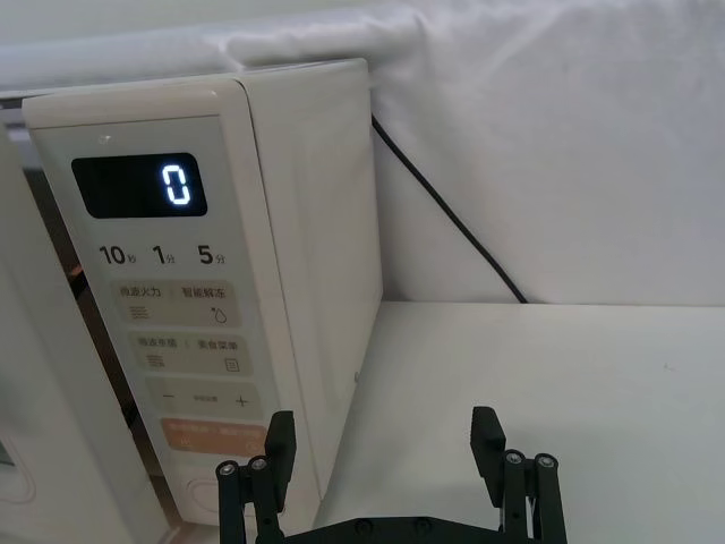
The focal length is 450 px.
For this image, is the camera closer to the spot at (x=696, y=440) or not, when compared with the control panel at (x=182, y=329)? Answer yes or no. No
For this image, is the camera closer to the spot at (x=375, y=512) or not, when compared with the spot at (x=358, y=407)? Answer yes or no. Yes
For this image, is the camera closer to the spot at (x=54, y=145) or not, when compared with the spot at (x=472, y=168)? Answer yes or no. Yes
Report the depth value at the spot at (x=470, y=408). About 36cm
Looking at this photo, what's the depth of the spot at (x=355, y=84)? About 35cm
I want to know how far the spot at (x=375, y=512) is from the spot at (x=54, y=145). About 27cm
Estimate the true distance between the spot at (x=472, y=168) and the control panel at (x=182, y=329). About 33cm
